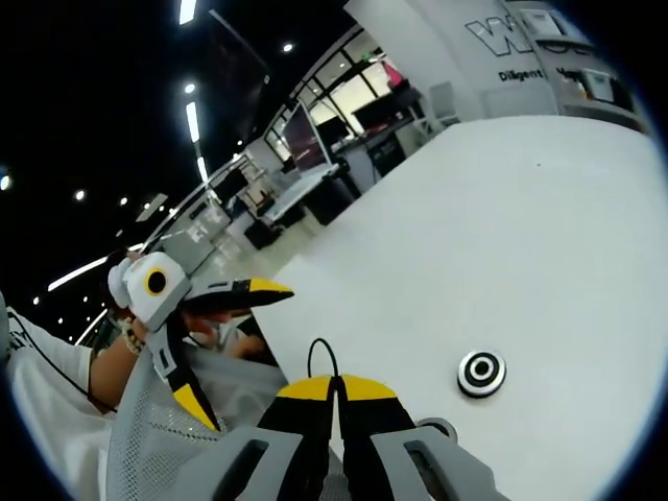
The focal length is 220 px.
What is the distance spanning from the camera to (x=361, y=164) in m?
1.79

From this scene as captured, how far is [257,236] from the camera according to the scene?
306.0 centimetres

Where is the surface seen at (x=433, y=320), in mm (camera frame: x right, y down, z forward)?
(106, 62, 220)

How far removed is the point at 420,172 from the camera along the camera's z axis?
21.32 inches

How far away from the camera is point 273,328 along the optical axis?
37.2 cm

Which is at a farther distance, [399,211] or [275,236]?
[275,236]

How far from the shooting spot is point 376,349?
23.5cm

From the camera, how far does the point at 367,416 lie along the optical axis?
0.06m

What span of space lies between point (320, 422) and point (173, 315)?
221mm

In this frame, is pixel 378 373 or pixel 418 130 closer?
pixel 378 373

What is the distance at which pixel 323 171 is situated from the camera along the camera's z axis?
2.115ft

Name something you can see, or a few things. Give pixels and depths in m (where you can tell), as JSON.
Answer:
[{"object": "ring", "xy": [314, 351]}, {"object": "wheel", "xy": [480, 372], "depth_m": 0.134}]

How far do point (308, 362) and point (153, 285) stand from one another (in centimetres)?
20.2

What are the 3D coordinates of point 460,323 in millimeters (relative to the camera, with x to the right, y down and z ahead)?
(129, 61, 198)

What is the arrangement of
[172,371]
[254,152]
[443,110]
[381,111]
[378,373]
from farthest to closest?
1. [254,152]
2. [381,111]
3. [443,110]
4. [378,373]
5. [172,371]

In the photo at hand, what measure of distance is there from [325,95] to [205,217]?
300.6 centimetres

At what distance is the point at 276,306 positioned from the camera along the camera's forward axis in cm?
42.8

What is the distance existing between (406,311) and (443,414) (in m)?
0.13
